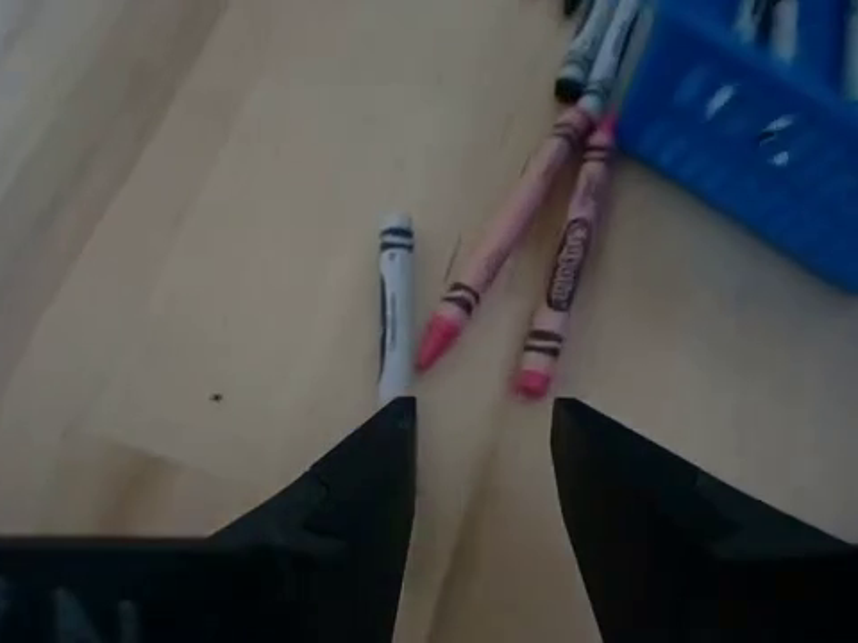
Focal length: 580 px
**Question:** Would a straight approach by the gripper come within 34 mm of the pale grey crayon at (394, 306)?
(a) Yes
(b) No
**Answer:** (a)

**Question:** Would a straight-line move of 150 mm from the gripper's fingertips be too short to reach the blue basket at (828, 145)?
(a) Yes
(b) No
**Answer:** (b)

